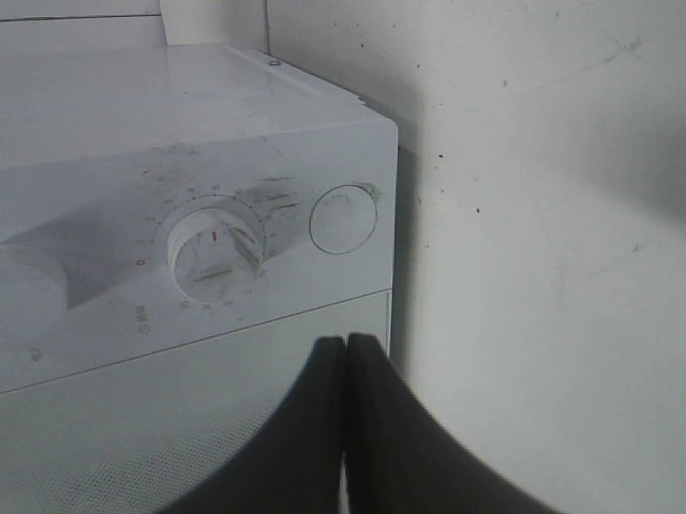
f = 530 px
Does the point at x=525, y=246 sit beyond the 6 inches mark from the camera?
yes
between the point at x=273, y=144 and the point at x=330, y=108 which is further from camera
point at x=330, y=108
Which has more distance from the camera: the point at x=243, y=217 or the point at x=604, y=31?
point at x=243, y=217
